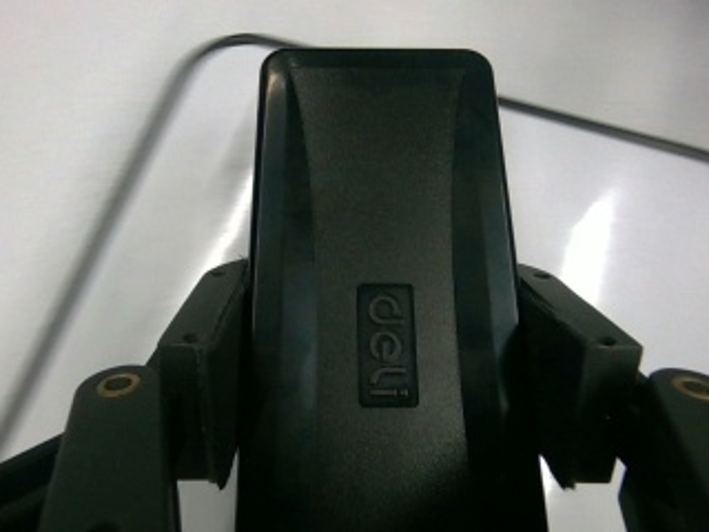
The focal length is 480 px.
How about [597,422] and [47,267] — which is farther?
[47,267]

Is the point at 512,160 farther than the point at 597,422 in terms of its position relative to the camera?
Yes

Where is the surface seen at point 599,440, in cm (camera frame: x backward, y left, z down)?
(-6.7, -3.4, 2.4)

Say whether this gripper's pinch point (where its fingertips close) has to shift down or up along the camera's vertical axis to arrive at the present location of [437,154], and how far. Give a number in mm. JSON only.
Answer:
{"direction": "up", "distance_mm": 28}

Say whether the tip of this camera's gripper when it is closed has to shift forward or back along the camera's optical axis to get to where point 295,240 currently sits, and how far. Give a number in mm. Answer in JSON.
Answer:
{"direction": "back", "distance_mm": 33}

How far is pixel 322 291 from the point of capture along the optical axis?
79 millimetres

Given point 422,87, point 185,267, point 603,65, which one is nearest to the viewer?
point 422,87

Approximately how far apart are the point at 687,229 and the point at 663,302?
0.85 inches

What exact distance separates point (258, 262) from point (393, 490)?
41 mm

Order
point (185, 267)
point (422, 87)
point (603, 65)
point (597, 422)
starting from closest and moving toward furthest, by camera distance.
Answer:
point (597, 422) < point (422, 87) < point (185, 267) < point (603, 65)

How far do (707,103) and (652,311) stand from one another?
68 mm

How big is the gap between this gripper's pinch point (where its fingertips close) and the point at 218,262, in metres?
0.042

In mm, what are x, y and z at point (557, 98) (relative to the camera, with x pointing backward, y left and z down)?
(-142, -59, -48)

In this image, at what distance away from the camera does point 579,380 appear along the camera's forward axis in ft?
0.214

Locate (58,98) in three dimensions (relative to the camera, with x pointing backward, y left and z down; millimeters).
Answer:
(-142, 91, -51)

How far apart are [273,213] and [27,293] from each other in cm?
8.7

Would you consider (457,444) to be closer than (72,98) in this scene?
Yes

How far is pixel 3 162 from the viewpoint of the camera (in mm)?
136

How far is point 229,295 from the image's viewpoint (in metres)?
0.078

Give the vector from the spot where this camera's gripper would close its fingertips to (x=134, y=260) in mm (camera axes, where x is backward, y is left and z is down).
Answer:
(-10, 62, -9)

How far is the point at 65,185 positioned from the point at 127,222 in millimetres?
25

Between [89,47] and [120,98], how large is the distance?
0.076 feet

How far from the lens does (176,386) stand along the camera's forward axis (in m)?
0.065

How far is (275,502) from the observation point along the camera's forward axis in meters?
0.070

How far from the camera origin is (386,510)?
2.74 inches

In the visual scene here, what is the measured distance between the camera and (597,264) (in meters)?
0.123

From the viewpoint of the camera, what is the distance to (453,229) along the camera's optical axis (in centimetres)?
8.3
